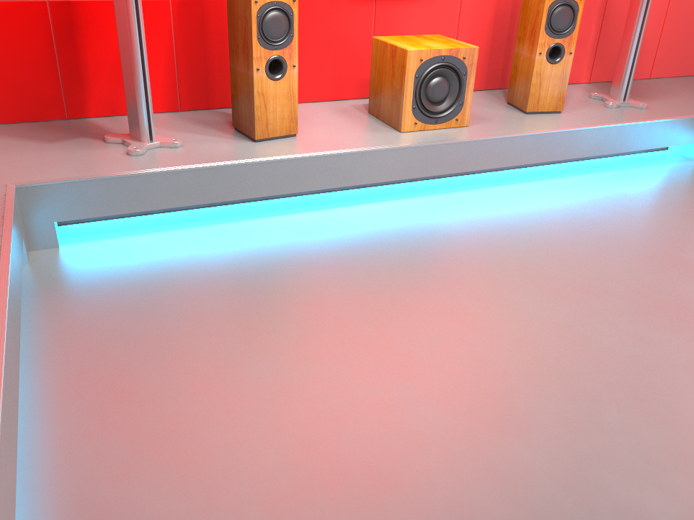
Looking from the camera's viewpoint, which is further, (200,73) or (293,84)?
(200,73)

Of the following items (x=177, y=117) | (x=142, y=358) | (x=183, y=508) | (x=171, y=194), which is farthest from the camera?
(x=177, y=117)

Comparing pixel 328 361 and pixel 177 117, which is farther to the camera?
pixel 177 117

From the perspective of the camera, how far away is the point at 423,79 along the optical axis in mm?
2806

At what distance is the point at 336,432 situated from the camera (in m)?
1.52

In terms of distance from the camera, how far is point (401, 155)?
107 inches

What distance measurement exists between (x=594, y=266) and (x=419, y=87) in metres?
1.08

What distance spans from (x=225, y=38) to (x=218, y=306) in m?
1.54

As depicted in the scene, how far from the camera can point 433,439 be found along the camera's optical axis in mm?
1516

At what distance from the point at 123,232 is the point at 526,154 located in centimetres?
182

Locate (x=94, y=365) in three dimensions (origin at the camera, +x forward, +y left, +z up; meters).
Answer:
(1.71, 0.68, -0.28)

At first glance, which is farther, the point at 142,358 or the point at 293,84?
the point at 293,84

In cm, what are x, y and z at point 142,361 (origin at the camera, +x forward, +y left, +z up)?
(173, 56, -28)

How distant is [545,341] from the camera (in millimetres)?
1896

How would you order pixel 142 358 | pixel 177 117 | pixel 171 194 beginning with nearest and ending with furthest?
pixel 142 358 → pixel 171 194 → pixel 177 117

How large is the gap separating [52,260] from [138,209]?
347 mm

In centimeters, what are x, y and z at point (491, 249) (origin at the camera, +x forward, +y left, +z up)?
(243, -55, 4)

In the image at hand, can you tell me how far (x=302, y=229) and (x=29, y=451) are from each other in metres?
1.34

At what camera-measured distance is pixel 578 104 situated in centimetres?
347

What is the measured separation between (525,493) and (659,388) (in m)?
0.59

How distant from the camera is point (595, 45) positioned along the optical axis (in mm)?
3857

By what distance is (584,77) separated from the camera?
3.93m

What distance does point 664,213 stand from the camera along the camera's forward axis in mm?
2807
